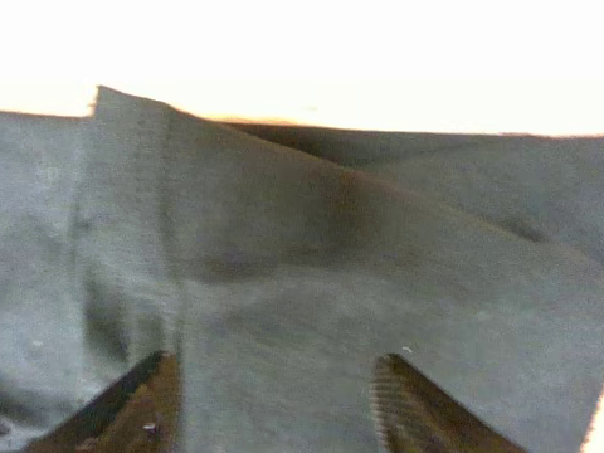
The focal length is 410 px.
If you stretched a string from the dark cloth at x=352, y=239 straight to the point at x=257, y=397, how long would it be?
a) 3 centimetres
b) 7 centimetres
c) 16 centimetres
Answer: b)
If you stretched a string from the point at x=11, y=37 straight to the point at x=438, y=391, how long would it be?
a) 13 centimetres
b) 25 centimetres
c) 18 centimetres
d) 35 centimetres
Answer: c)
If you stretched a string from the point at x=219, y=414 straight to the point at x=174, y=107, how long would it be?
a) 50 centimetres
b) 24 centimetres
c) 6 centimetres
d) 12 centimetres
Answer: d)
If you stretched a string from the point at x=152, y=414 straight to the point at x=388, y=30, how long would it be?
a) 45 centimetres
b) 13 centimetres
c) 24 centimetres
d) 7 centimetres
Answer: b)
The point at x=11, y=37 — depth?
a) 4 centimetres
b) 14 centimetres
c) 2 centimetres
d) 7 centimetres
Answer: b)
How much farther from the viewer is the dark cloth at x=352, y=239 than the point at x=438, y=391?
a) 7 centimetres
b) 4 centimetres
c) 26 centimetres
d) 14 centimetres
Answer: a)
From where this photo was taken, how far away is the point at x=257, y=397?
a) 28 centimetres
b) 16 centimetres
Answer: b)
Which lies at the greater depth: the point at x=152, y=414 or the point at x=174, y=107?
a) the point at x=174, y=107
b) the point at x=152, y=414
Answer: a)
